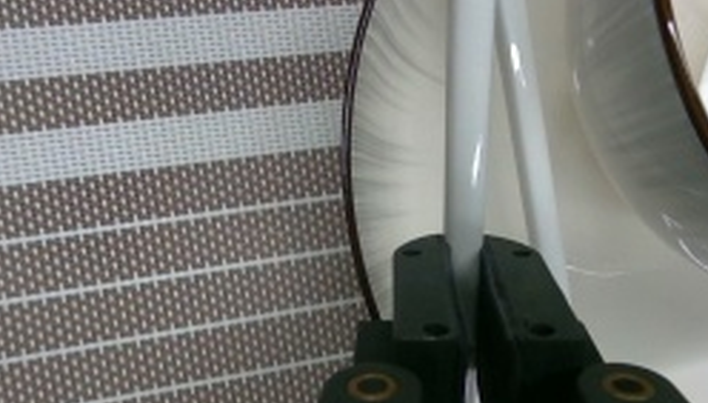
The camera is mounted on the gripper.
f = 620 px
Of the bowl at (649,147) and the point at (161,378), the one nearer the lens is the bowl at (649,147).
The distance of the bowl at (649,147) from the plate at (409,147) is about 57 millimeters.
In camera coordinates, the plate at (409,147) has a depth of 141 millimeters.
